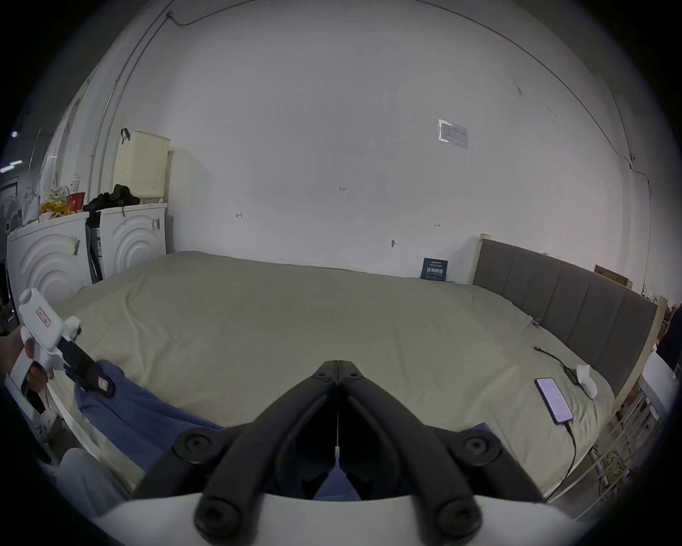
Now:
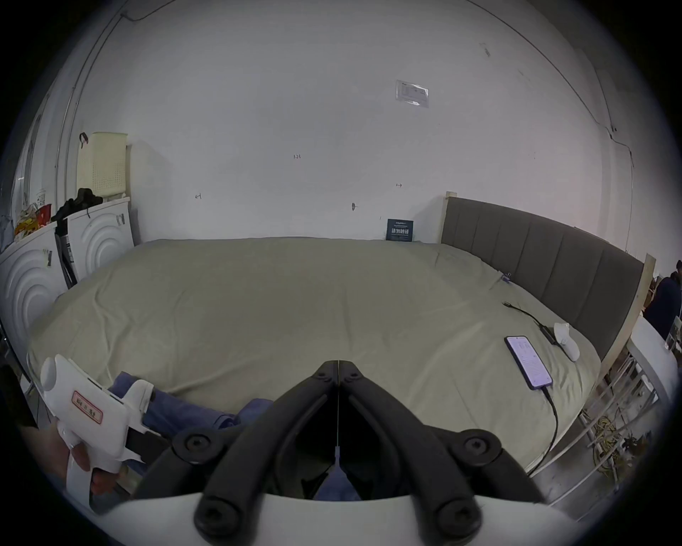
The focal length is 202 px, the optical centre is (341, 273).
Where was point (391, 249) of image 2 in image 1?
[429, 288]
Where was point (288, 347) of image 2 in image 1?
hidden
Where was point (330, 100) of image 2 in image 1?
[376, 135]
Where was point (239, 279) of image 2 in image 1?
[288, 308]
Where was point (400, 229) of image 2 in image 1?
[435, 268]
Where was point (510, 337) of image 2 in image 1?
[540, 379]
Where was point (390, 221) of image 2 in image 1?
[426, 260]
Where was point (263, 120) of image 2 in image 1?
[310, 148]
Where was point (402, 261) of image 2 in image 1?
[441, 302]
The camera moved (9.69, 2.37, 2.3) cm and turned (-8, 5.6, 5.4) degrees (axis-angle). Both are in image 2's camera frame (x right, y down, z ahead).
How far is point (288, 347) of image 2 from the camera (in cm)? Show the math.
Match in image 1: hidden, so can't triangulate
Depth: about 35.0 cm
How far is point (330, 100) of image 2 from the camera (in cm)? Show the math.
Match in image 1: (376, 135)
Lens distortion: too large to triangulate
Depth: about 87.7 cm
